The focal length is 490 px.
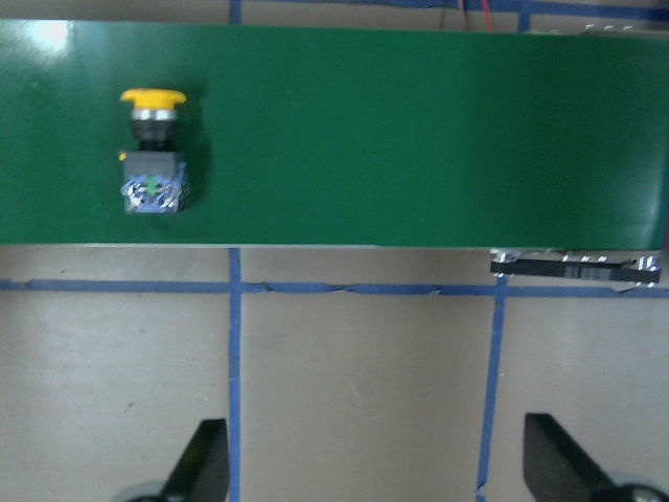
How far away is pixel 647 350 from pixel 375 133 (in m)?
0.339

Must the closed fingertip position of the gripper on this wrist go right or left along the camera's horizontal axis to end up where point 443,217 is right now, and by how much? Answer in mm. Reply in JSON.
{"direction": "right", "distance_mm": 66}

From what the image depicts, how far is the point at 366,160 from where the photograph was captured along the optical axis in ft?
1.127

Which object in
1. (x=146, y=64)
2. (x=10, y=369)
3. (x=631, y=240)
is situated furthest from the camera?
(x=10, y=369)

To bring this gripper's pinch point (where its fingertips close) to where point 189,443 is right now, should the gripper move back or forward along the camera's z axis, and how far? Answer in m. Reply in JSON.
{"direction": "back", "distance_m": 0.031}

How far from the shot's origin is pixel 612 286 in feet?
1.453

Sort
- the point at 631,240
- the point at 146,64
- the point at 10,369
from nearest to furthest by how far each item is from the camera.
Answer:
the point at 146,64
the point at 631,240
the point at 10,369

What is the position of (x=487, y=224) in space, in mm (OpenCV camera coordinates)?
(110, -19, 354)

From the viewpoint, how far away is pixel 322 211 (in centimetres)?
34.6

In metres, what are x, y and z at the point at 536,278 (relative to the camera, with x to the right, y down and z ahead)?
(0.181, 0.025, 0.439)

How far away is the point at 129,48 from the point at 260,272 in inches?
7.78

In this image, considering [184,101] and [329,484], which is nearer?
[184,101]

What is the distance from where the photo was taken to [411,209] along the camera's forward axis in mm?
349

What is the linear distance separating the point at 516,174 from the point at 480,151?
32mm

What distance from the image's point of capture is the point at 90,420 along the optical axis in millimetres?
439

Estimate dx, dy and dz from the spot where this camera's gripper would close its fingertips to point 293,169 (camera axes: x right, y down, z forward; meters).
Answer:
(-0.042, -0.115, 0.181)

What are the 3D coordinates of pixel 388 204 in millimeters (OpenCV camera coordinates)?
(37, -33, 348)

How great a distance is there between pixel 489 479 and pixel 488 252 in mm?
223

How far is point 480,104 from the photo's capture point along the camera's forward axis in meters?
0.342

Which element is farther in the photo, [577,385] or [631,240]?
[577,385]

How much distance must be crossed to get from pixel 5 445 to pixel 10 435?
11mm

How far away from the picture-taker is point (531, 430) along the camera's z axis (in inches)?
5.49

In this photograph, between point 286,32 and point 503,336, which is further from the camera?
point 503,336

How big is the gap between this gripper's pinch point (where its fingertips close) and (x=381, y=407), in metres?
0.305

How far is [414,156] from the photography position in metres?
0.345

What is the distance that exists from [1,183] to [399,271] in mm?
309

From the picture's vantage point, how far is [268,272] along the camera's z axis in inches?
16.73
